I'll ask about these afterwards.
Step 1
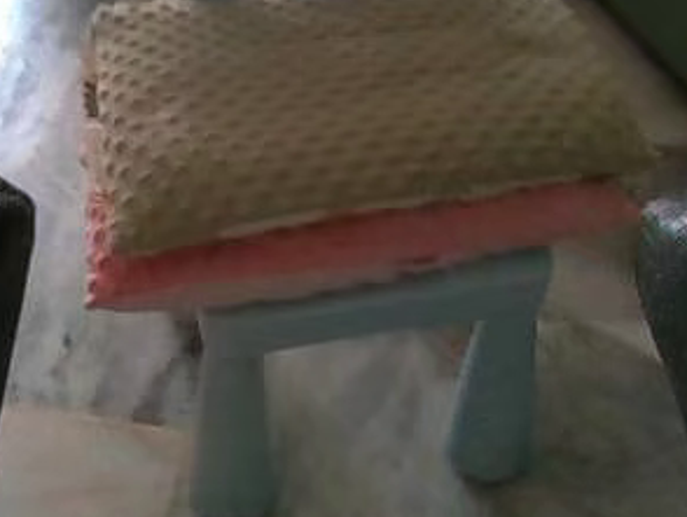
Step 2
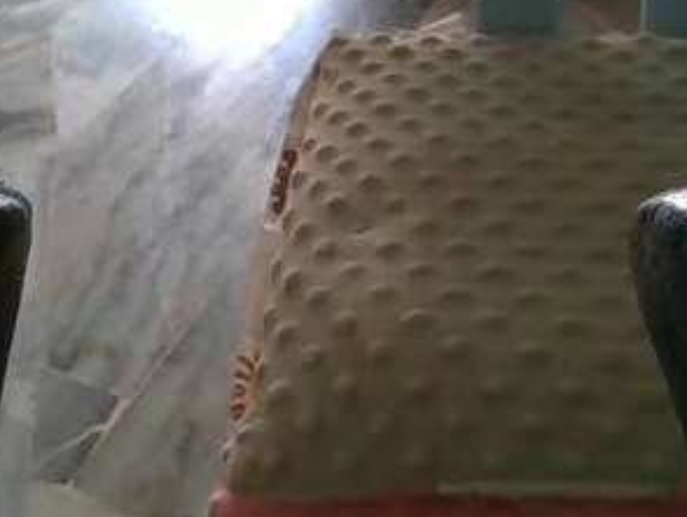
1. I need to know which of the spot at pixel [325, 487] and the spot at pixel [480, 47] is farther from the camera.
The spot at pixel [480, 47].
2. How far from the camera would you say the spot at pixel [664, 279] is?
9.7 cm.
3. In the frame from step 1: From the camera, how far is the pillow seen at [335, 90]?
74.8 cm.
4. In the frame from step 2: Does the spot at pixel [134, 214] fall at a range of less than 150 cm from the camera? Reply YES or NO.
YES.
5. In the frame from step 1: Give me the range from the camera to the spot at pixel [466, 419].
96.0 cm.
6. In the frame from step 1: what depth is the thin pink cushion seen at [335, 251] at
71.1 cm.
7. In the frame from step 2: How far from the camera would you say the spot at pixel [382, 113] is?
48.0 cm.
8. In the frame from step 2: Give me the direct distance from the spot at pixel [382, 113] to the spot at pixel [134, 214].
65.3 cm.
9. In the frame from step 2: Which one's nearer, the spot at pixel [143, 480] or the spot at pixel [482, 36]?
The spot at pixel [482, 36].
